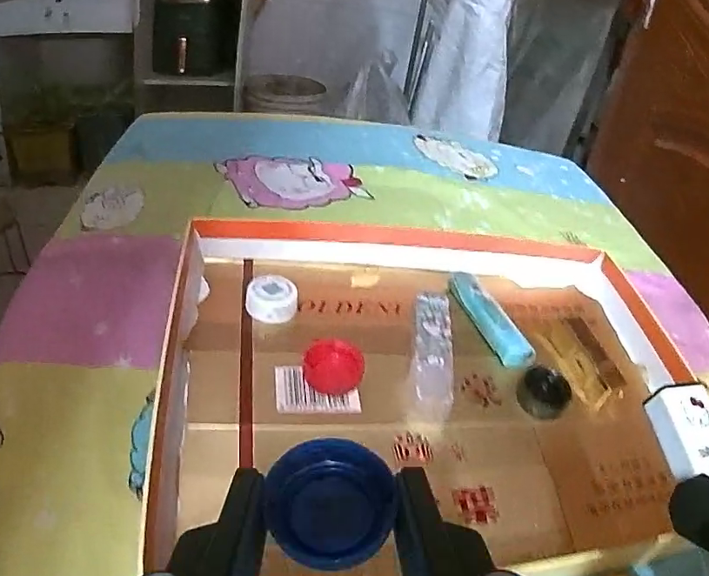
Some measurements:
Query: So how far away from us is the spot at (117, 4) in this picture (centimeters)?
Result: 129.1 cm.
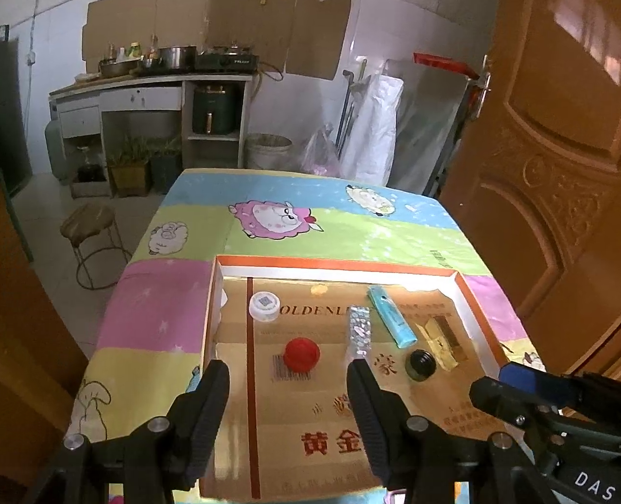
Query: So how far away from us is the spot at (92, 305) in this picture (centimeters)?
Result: 94.8 cm.
